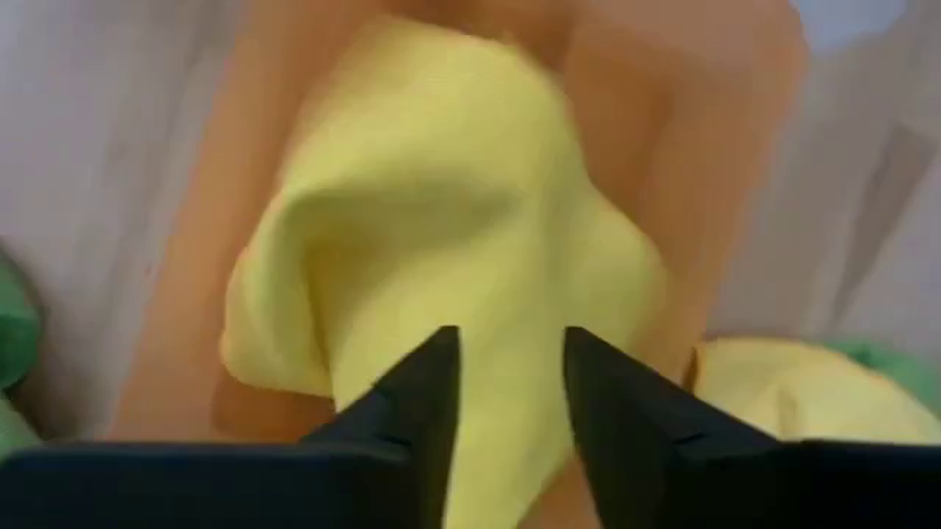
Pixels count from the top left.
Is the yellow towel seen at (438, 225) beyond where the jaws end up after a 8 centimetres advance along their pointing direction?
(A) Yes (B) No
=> (B)
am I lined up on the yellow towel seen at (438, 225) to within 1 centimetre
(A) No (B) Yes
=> (A)
